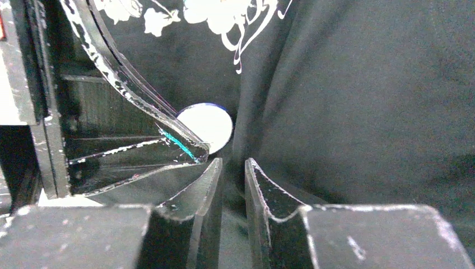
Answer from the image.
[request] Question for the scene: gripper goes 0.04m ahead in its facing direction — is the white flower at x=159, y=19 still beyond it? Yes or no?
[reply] Yes.
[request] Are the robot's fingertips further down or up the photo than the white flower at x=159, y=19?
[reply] Down.
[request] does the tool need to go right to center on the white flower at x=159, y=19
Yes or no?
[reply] No.
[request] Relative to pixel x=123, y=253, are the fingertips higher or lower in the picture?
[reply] Higher.
